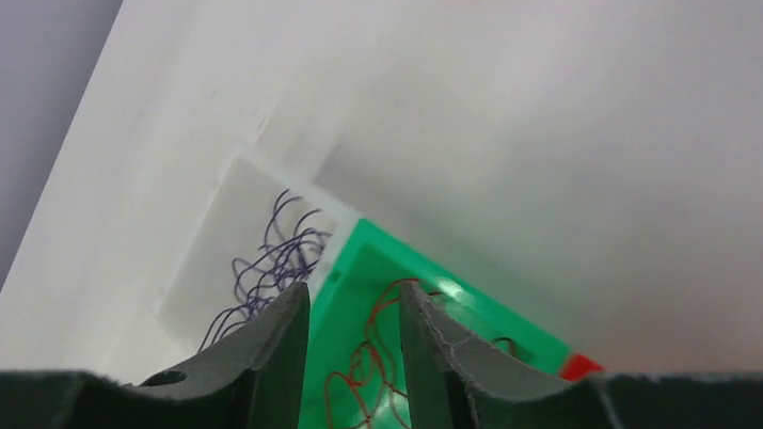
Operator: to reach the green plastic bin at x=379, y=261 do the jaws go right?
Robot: Yes
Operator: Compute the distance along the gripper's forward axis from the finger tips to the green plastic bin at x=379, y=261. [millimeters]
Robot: 72mm
